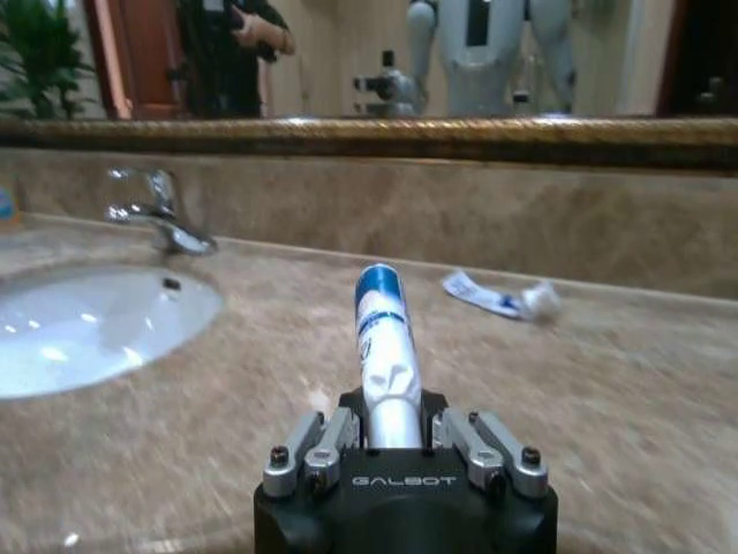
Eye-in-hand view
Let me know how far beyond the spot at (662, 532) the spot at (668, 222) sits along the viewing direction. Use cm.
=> Around 25.2 cm, I think.
